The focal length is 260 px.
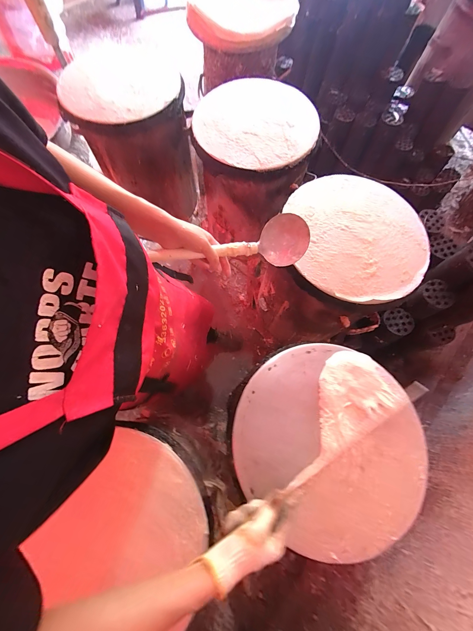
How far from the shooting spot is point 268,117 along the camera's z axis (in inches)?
32.72

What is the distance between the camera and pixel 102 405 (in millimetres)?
283

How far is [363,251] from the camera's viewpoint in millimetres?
646

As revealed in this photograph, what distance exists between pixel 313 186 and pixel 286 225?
0.321 m

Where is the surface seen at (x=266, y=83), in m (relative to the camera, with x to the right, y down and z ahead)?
(0.099, -0.775, 0.866)

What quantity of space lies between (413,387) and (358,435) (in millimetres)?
162

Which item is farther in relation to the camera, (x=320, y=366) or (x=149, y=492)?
(x=320, y=366)

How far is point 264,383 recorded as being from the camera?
534 millimetres

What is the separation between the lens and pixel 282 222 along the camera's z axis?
486 millimetres

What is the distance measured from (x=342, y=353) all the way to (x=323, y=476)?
239 millimetres

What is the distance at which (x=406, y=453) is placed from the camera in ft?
1.666

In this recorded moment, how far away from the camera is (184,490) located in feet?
1.538

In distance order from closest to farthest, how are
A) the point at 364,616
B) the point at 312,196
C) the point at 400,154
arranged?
the point at 312,196
the point at 364,616
the point at 400,154

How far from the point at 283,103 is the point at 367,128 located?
2.565 ft

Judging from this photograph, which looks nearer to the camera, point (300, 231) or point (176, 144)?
point (300, 231)

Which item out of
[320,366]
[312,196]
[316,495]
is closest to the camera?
[316,495]

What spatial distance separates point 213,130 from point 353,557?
1.069m

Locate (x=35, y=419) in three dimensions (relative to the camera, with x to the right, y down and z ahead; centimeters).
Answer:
(-16.8, 8.7, 21.7)

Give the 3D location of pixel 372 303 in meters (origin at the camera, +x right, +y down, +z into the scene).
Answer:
(0.319, -0.028, 0.606)

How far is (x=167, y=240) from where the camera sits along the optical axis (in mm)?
416

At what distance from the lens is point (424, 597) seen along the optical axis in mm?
711

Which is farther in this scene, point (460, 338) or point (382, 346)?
point (460, 338)

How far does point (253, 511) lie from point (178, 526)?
0.153 metres
